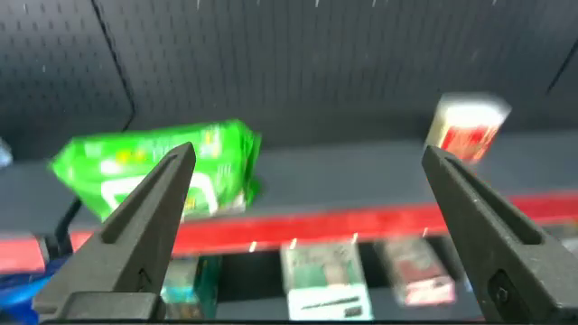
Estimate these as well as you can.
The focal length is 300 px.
Prompt: How far from the surface at (x=293, y=236) is the surface at (x=348, y=119) in centimeters?
Response: About 26.6 cm apart.

Prompt: Can you tell if the surface at (x=545, y=292) is more than 3 cm away from the camera?
Response: Yep.

Prompt: Hey, which is nearer the camera, the surface at (x=521, y=191) or the surface at (x=96, y=268)?
Response: It's the surface at (x=96, y=268).

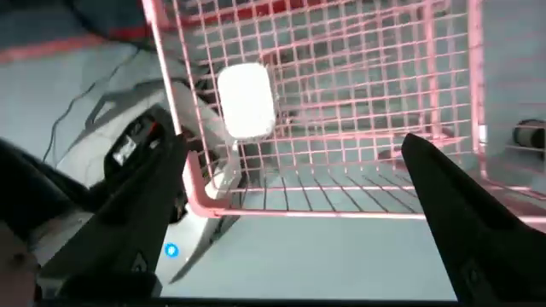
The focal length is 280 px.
Prompt: How far from the surface at (x=236, y=102) is the surface at (x=245, y=94) in centimeters?
Response: About 1.6 cm apart.

Prompt: Can you tell if the surface at (x=237, y=88) is more than 73 cm away from the camera?
Response: Nope.

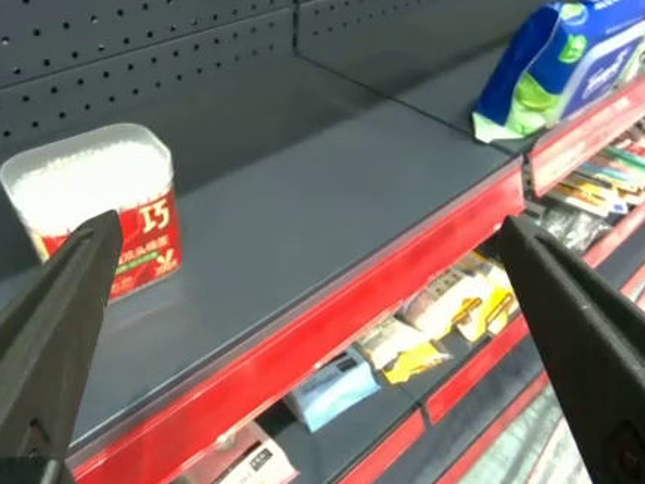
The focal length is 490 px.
Prompt: How far from the surface at (x=383, y=20) is the surface at (x=376, y=26) in centimeters?
Response: About 1.8 cm apart.

Prompt: Can you tell if the surface at (x=88, y=322) is more than 20 cm away from the camera?
Response: Nope.

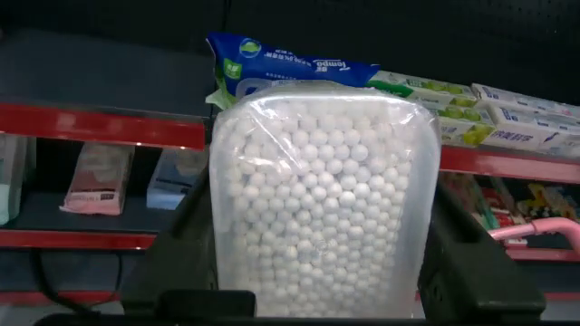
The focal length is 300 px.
Prompt: How far from the surface at (x=455, y=151) is the surface at (x=517, y=75) in centimeters?
Response: About 39.4 cm apart.

Prompt: Can you tell if the surface at (x=565, y=301) is more than 50 cm away from the camera?
Response: Yep.

